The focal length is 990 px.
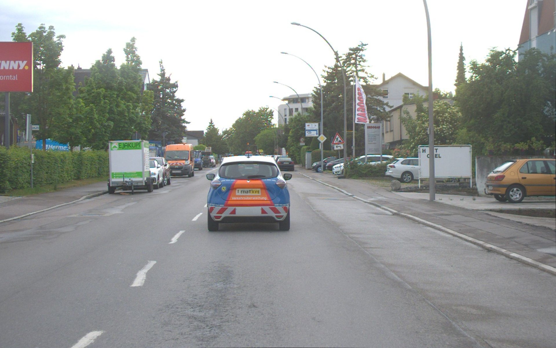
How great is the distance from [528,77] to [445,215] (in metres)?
21.3

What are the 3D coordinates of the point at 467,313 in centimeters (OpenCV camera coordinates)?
(189, 141, 980)

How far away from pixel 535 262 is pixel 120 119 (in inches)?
2122

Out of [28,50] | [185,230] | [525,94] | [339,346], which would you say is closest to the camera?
[339,346]

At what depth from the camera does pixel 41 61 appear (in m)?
40.1

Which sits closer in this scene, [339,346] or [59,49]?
[339,346]

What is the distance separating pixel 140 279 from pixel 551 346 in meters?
6.09

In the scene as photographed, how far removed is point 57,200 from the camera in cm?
3583

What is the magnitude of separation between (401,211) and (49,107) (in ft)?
78.8

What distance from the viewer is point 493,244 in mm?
17464

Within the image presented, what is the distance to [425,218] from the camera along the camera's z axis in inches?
967

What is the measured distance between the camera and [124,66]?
254 ft

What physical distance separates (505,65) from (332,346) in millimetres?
39067

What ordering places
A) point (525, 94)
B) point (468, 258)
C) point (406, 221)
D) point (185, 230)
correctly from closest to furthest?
point (468, 258) → point (185, 230) → point (406, 221) → point (525, 94)

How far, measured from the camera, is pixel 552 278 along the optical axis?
13.2 meters

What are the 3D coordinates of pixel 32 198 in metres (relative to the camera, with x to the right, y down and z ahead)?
(-8.88, 1.02, 36.19)

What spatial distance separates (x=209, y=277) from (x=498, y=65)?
37225 millimetres

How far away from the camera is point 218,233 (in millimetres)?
19735

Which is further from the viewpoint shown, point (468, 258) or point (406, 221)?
point (406, 221)

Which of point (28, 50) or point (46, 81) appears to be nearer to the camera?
point (28, 50)

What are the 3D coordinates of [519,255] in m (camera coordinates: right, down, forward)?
(3.82, 1.32, 15.60)

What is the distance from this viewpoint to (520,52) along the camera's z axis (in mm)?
47580

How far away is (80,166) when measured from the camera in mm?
51791
